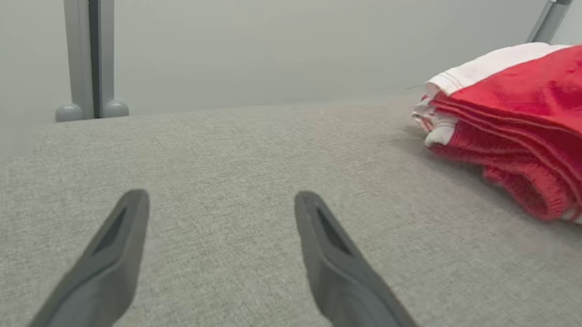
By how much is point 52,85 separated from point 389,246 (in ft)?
1.733

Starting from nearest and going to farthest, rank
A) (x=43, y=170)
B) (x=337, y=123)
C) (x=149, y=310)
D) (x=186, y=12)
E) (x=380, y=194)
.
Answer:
(x=149, y=310) < (x=43, y=170) < (x=380, y=194) < (x=337, y=123) < (x=186, y=12)

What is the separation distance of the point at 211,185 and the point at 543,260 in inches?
7.90

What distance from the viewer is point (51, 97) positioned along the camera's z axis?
53.2 cm

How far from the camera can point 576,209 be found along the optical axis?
279 mm

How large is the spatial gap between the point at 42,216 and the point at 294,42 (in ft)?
1.970

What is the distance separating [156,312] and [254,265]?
52 mm

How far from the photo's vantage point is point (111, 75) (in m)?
0.569

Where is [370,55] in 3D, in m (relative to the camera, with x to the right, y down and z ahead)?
(0.157, -0.220, 0.830)

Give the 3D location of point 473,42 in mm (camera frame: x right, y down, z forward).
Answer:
(422, -282, 981)

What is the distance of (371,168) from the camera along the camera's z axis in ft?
0.969

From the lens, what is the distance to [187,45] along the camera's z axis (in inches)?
24.03

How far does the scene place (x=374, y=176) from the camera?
0.285m

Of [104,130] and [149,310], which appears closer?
[149,310]

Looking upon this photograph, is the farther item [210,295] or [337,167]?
[337,167]

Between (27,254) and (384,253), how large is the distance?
0.586 feet

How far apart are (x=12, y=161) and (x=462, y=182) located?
311mm

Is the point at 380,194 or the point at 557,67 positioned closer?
the point at 380,194

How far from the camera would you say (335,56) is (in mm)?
784

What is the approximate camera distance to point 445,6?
86.5cm

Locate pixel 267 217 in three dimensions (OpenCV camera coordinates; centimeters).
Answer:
(-1.4, 3.1, 21.9)

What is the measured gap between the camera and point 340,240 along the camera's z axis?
90 mm

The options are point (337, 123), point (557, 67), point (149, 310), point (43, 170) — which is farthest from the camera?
point (337, 123)
